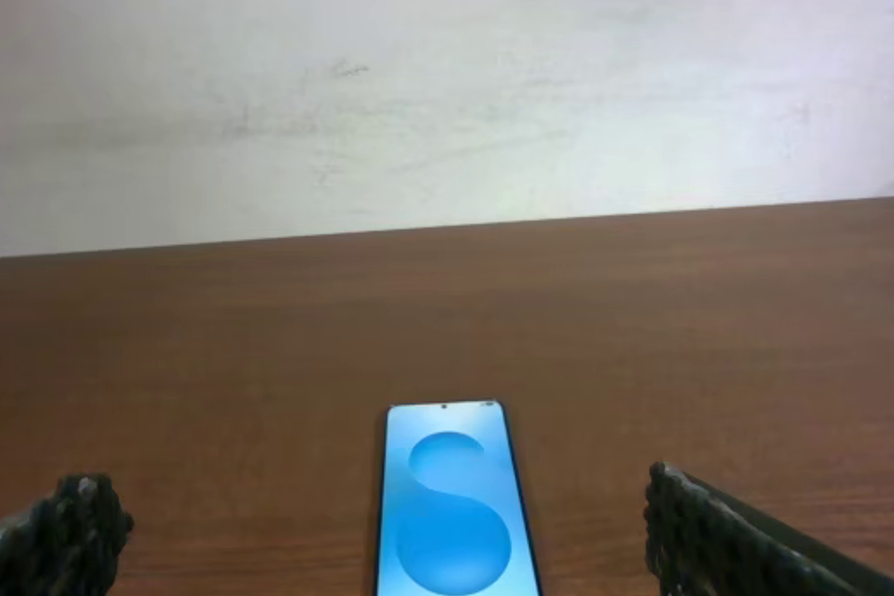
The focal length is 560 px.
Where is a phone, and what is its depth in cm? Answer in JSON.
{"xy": [453, 558], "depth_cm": 26.6}
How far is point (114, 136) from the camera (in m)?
0.575
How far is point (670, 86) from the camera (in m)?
0.543
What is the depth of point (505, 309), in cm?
46.7
